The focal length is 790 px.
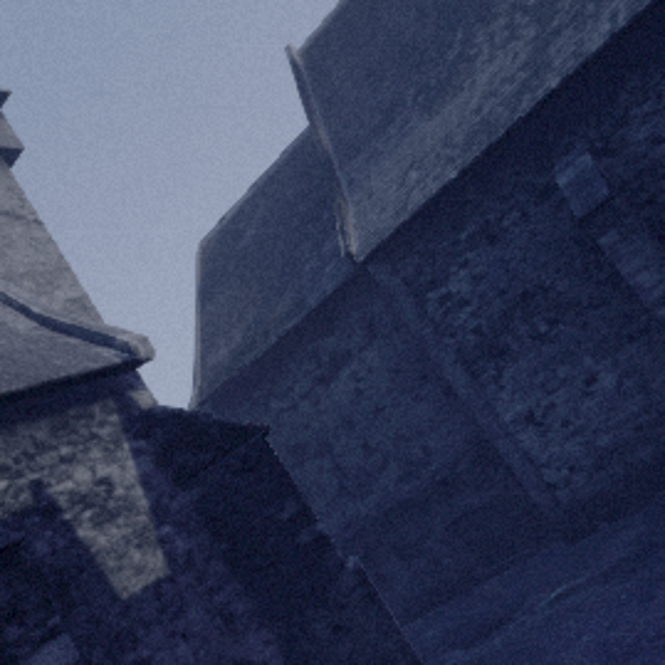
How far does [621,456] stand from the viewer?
14734mm

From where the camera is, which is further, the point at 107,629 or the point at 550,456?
the point at 550,456

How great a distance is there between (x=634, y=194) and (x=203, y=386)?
10973 millimetres

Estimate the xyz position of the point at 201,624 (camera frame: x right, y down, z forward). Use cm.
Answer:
(-188, 416, 1114)

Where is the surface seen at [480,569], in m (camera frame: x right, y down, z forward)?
(3.27, 5.29, 17.67)

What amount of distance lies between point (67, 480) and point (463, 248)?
8651mm

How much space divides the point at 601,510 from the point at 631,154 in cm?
652

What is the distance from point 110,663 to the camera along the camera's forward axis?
9795 mm

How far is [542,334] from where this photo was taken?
15111 millimetres

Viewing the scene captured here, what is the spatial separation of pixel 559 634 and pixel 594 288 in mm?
6306

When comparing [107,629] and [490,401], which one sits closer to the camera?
[107,629]

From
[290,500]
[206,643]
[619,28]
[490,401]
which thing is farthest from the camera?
[490,401]

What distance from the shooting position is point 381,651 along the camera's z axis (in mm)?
11845

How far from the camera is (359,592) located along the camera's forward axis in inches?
473

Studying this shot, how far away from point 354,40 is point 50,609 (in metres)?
15.1

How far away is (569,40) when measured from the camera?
14115mm

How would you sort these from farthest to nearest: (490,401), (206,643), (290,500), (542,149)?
(490,401) → (542,149) → (290,500) → (206,643)

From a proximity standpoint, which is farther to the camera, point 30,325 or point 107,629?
point 30,325

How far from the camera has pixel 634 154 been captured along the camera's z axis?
1389 cm

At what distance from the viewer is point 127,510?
11.4 m

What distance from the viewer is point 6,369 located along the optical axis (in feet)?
36.9

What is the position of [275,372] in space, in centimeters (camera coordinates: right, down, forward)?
(-140, 96, 1899)

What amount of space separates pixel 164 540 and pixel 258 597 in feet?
5.70
